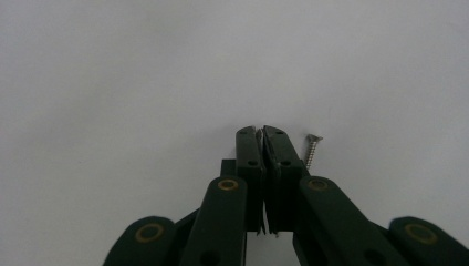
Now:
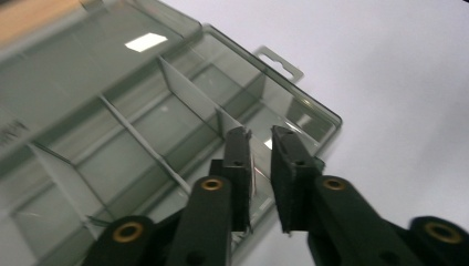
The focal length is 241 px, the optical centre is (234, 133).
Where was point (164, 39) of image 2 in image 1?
out of view
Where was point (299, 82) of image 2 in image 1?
out of view
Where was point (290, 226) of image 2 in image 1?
on the gripper
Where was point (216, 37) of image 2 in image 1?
out of view
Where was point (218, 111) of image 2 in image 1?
out of view
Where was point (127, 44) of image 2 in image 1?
out of view
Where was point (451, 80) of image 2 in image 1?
out of view
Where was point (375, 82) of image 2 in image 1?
out of view
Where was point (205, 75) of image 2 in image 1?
out of view
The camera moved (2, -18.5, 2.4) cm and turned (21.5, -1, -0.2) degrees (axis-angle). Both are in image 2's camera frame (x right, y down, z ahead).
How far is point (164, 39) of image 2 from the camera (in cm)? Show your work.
In image 1: out of view, so can't triangulate
Estimated depth ≈ 22.7 cm
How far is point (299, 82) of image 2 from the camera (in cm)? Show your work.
In image 1: out of view, so can't triangulate
Estimated depth ≈ 21.9 cm
